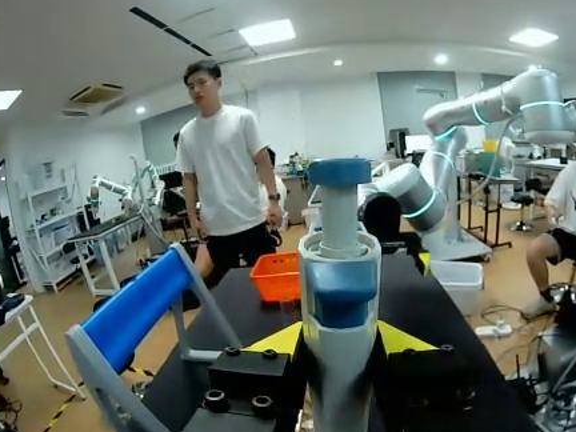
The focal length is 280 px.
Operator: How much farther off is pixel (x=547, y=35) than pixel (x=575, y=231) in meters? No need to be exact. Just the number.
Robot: 0.9
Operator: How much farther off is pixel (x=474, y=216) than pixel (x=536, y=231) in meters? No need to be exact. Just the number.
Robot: 0.9
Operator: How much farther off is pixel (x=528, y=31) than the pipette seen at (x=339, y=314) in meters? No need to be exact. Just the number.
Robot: 2.0
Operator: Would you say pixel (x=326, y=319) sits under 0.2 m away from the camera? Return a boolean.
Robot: True
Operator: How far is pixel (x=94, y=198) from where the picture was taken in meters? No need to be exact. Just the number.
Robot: 2.4
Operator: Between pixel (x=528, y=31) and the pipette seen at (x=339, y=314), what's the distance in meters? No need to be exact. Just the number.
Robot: 4.5
